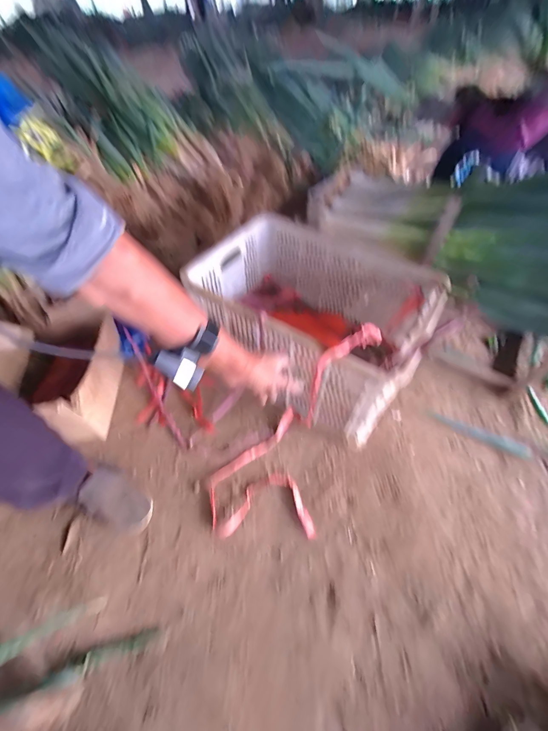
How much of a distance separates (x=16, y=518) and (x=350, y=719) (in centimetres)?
73.2

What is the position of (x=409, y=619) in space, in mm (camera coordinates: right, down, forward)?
(249, 469, 564)

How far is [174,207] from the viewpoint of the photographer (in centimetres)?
131.2

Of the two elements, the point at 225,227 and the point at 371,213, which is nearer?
the point at 371,213

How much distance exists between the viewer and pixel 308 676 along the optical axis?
1.691 ft

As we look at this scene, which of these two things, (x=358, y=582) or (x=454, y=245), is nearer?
(x=358, y=582)

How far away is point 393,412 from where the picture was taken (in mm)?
852

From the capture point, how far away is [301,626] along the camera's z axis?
560mm

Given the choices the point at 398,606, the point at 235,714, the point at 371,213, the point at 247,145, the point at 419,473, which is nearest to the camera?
the point at 235,714

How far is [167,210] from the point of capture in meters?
1.28

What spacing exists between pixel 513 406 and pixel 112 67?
7.055ft

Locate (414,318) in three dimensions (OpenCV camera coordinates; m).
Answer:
(0.378, -0.127, 0.824)

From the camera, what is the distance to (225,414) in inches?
33.71

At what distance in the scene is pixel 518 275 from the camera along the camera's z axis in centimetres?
70.5

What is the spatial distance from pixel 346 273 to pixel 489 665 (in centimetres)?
88.1

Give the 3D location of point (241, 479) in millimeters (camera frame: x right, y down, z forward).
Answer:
(-79, 272, 729)

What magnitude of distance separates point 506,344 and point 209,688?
1136 millimetres

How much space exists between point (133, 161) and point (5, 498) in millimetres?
1390

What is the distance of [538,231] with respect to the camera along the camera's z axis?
2.328 ft

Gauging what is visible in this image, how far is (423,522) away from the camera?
676 millimetres

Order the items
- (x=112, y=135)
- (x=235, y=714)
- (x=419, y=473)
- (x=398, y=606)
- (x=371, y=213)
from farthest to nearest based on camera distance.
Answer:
(x=112, y=135), (x=371, y=213), (x=419, y=473), (x=398, y=606), (x=235, y=714)

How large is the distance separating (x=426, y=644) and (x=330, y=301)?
817mm
